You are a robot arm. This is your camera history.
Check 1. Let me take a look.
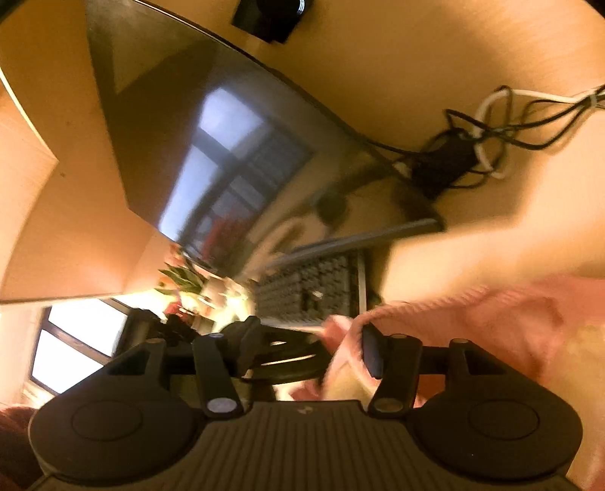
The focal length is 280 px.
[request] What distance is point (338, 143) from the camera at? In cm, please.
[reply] 21.1cm
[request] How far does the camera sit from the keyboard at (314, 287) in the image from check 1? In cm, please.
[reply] 42.8cm
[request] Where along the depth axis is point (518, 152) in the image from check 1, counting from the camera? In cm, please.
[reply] 22.0cm
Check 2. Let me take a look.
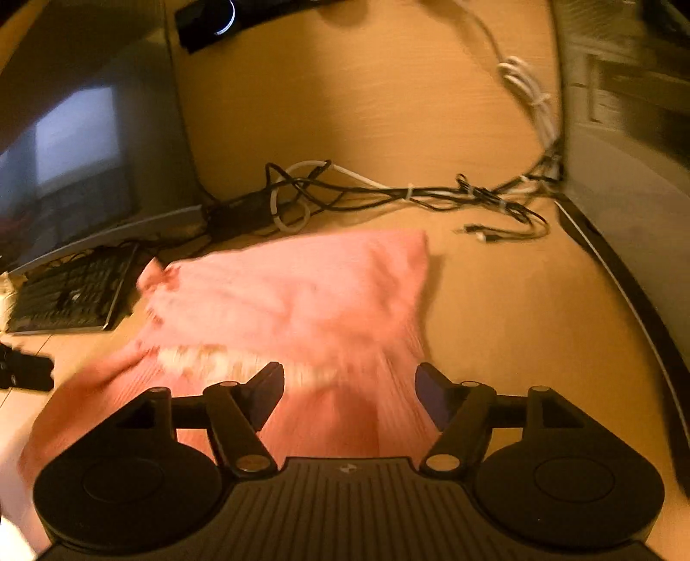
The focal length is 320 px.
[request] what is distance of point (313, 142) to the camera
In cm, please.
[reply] 40.6cm
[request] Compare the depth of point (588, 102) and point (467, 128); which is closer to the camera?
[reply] point (588, 102)
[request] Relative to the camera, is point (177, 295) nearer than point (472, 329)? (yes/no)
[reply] no
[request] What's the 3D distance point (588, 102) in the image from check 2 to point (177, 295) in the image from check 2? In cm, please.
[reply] 44.9cm
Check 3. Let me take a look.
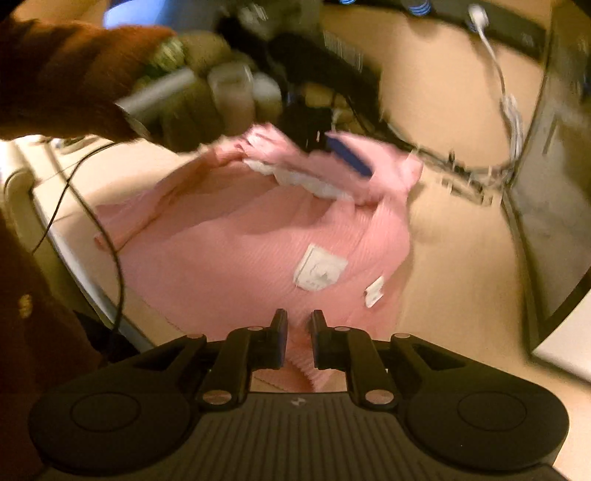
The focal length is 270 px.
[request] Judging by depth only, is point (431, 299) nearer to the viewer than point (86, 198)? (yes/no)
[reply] yes
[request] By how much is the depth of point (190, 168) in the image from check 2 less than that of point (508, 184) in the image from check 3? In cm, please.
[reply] 14.1cm
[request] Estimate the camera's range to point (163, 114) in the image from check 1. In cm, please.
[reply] 27.3cm
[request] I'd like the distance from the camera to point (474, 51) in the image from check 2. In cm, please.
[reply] 28.8cm
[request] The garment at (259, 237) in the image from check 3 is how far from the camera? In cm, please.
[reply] 25.3cm
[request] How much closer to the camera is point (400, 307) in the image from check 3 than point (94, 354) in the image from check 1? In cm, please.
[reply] 183.1cm
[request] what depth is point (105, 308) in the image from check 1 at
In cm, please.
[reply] 230.4cm
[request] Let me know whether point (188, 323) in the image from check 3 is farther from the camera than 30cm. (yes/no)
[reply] no
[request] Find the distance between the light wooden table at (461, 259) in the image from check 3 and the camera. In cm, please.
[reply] 27.9cm
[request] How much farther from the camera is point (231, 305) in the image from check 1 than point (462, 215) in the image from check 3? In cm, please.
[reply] 46.5cm
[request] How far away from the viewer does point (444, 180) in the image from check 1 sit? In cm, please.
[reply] 31.2cm
